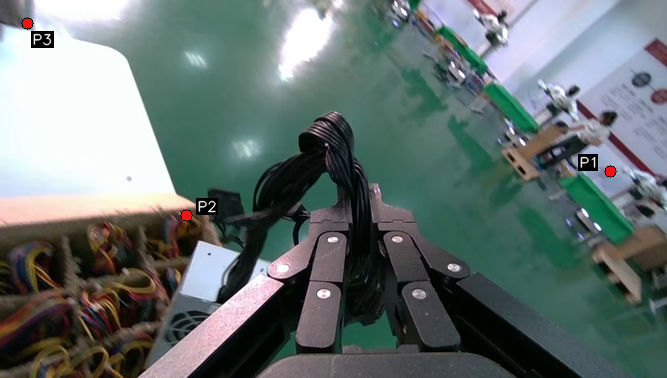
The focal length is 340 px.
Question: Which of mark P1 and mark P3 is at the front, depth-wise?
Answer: Mark P3.

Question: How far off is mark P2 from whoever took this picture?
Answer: 0.55 m.

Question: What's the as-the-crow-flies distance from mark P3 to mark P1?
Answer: 6.81 m.

